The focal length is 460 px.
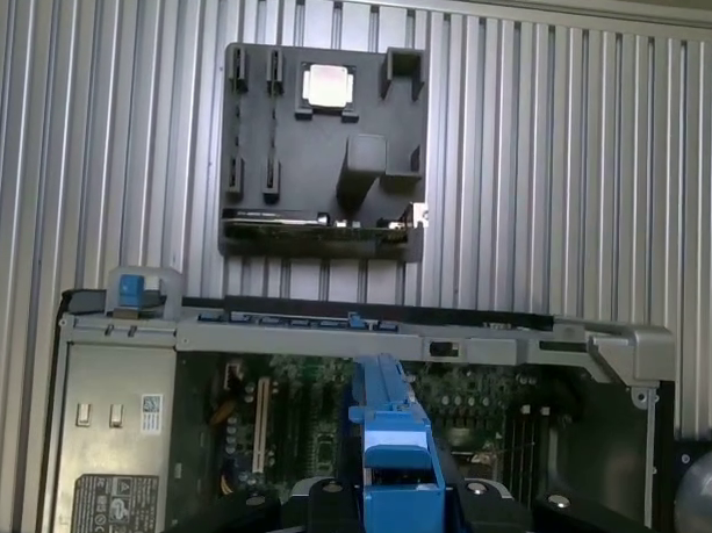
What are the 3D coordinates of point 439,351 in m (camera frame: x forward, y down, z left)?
(0.302, 0.056, -0.055)

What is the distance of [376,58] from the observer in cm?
47.8

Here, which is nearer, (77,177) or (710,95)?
(77,177)

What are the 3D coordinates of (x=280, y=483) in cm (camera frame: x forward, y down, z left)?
(43.0, 20.7, 7.2)

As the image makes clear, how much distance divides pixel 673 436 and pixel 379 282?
0.892ft

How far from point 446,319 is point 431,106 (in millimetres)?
226

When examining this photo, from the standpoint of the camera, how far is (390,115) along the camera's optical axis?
47.6cm

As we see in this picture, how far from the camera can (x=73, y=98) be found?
45.3 centimetres

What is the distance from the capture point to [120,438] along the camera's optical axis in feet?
0.925

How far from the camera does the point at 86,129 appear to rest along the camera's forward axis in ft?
1.478

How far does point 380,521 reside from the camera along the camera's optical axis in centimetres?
9.9

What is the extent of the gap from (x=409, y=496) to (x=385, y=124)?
42.4 centimetres

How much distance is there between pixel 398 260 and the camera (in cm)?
47.2

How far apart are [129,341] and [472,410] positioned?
32.2 cm

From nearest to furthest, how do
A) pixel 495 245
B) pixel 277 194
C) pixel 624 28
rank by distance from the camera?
pixel 277 194, pixel 495 245, pixel 624 28

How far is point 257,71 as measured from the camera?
46.4 cm

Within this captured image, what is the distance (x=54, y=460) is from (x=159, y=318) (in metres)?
0.105

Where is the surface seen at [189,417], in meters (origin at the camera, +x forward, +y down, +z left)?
(0.326, 0.109, 0.120)

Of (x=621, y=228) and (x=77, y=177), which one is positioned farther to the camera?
(x=621, y=228)

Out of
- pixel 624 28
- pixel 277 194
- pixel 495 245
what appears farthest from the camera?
pixel 624 28

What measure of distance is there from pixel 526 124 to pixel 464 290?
0.636ft

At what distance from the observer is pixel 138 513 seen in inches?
11.06

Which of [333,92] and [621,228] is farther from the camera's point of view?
[621,228]
